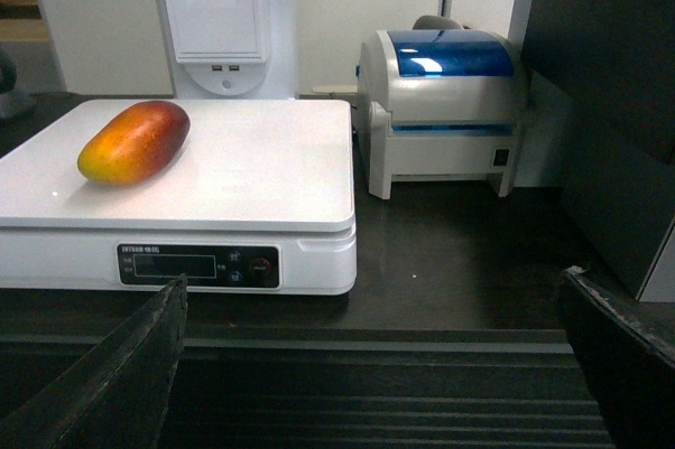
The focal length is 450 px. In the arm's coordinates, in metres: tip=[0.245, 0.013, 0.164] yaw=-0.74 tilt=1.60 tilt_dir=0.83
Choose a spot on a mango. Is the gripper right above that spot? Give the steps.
Mango: at (132, 143)
Going straight down, the gripper lands: below the picture
Gap right in the picture ~ -0.173 m
Gap up in the picture ~ 0.267 m
Picture right, in the arm's axes = (cos(yaw), sin(yaw)) = (cos(-0.74), sin(-0.74)) = (0.738, -0.674)
Picture up, in the arm's axes = (-sin(yaw), cos(yaw)) = (0.674, 0.738)
Move = gap right * picture right + gap up * picture up = -0.173 * (0.738, -0.674) + 0.267 * (0.674, 0.738) = (0.052, 0.314) m
New position = tip + move = (0.245, 0.013) + (0.052, 0.314) = (0.297, 0.327) m
Length of the move = sqrt(0.052**2 + 0.314**2) = 0.318 m
Lined up (within 0.02 m)? 0.318 >= 0.02, so no
